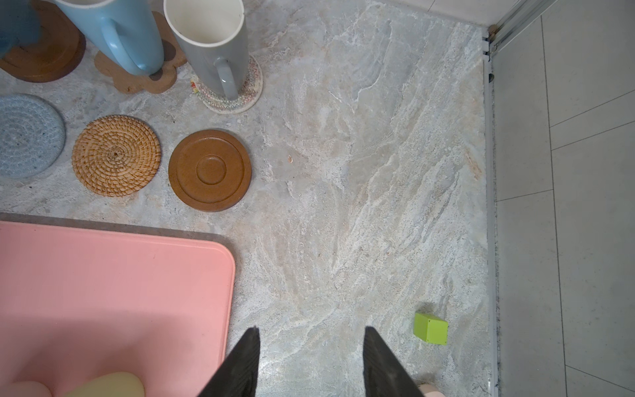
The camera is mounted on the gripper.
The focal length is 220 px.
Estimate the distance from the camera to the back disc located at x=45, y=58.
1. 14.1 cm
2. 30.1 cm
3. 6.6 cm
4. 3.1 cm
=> 2. 30.1 cm
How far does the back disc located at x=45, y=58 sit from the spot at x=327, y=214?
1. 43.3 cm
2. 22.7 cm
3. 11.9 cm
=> 1. 43.3 cm
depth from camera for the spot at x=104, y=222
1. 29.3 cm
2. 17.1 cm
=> 1. 29.3 cm
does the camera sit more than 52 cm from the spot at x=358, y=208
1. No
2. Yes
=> 1. No
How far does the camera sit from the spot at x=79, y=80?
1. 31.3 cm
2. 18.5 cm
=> 1. 31.3 cm
